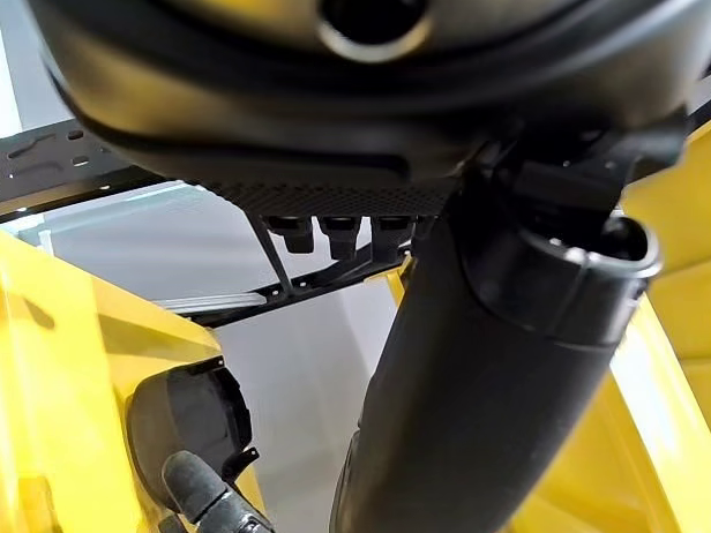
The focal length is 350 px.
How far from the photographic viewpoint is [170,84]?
0.152 ft

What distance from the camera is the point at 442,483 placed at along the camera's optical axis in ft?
0.24

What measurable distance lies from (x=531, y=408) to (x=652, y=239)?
0.109 ft

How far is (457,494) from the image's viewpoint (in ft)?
0.24

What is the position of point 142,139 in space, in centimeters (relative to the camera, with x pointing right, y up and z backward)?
(-3.2, 1.9, -5.6)

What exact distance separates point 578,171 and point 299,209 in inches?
2.07

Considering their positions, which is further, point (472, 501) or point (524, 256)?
point (472, 501)

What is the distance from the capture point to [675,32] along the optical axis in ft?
0.12

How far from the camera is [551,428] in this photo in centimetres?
6.0

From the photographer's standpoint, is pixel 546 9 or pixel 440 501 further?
pixel 440 501

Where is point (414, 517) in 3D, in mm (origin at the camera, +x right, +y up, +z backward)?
(14, -60, -80)

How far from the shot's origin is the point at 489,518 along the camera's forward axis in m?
0.08

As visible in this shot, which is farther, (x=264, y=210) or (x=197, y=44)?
(x=264, y=210)

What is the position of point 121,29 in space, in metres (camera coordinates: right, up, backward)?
(-0.027, 0.028, -0.043)

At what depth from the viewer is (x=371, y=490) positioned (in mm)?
83

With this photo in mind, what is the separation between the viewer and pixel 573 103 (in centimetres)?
4.5

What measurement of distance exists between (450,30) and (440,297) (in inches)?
1.47

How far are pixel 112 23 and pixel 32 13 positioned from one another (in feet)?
0.04

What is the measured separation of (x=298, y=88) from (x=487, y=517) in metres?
0.09

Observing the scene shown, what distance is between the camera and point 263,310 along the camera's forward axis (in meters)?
0.59
